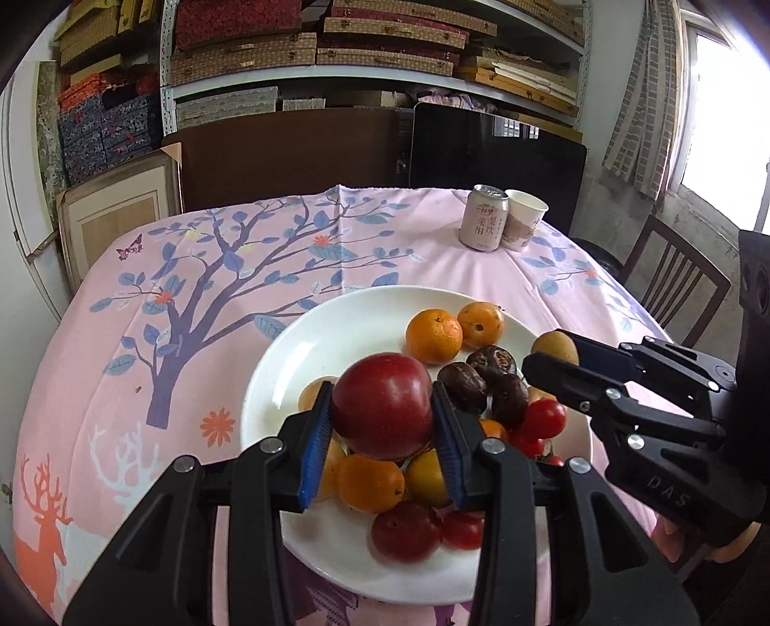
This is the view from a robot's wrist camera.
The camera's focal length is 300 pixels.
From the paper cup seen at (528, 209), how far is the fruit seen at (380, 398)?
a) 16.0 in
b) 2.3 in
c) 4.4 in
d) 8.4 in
a)
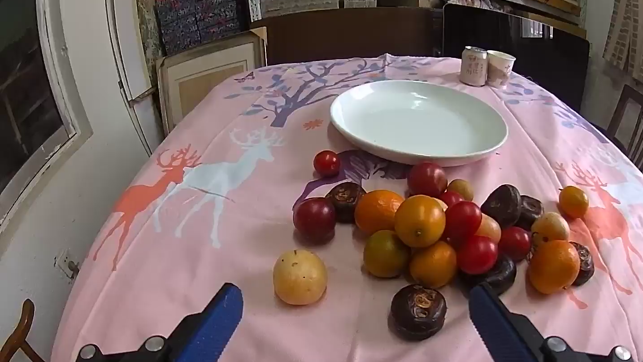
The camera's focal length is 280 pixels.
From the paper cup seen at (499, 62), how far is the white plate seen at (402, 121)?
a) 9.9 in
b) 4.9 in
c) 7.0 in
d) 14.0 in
d)
